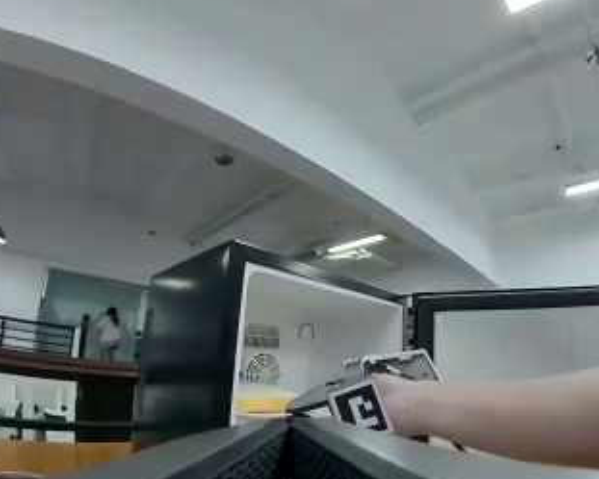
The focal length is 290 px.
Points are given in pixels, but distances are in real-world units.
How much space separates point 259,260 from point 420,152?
3070 mm

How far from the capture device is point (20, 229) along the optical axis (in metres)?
3.565

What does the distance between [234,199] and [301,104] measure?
7.845 ft

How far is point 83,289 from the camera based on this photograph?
15.055 feet

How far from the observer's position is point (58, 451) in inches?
19.85

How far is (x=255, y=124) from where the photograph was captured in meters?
1.494

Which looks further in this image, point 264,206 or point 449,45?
point 264,206

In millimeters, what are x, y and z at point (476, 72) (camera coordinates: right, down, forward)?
(1685, -1645, 2417)

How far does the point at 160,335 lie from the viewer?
42.0cm

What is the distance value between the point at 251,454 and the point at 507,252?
17.383 feet

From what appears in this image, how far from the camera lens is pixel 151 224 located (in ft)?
15.227

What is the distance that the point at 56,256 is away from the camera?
3.979 metres

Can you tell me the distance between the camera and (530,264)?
387.0cm

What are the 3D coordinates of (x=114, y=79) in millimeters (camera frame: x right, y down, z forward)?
(-810, -739, 1105)

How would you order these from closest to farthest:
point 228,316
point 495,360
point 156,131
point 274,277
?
point 228,316, point 274,277, point 495,360, point 156,131

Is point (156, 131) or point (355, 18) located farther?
point (156, 131)

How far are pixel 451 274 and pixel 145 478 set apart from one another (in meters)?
5.282

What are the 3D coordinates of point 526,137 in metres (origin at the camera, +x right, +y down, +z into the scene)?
(2.647, -1.262, 2.902)

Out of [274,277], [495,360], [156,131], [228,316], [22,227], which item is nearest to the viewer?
[228,316]

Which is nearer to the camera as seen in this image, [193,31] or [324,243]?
[193,31]

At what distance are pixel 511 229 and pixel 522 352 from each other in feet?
16.099

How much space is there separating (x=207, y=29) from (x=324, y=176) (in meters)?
1.110

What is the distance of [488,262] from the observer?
400.3 centimetres
